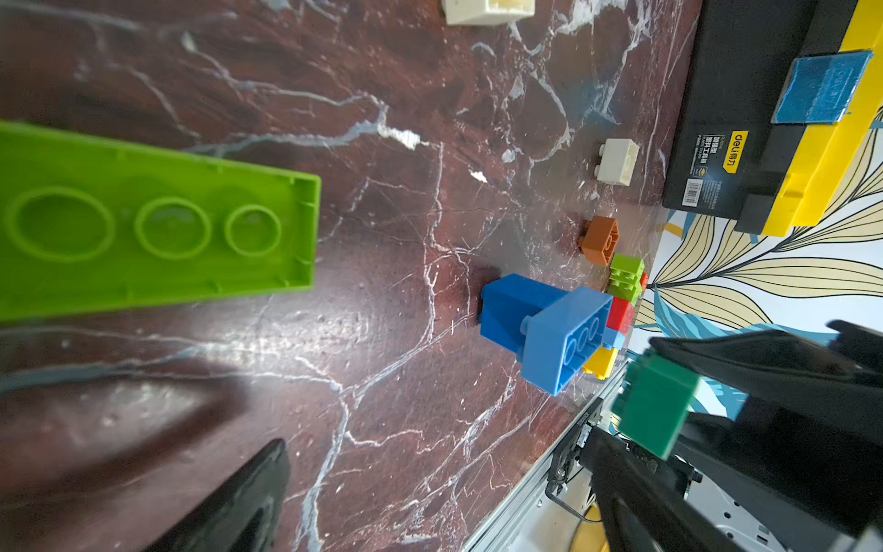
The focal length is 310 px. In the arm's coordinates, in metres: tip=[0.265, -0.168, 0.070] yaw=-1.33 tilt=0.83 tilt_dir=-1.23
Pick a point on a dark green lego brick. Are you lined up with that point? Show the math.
Dark green lego brick: pixel (651, 405)
Going straight down, the gripper lands at: (344, 367)
Offset right in the image: about 0.083 m
Offset up in the image: about -0.014 m
Image right, in the arm's axes = (cos(yaw), sin(yaw)) = (cos(-1.33), sin(-1.33)) = (0.238, -0.971)
Image up, in the arm's axes = (-sin(yaw), cos(yaw)) = (0.971, 0.238)
Move = offset right * image right + offset up * image up = 0.083 * (0.238, -0.971) + (-0.014) * (0.971, 0.238) = (0.006, -0.084) m
Target = tip + move = (0.265, -0.168) + (0.006, -0.084) = (0.271, -0.252) m
Distance to move = sqrt(0.006^2 + (-0.084)^2) = 0.084 m
Lined up (within 0.02 m)? 0.084 >= 0.02, so no
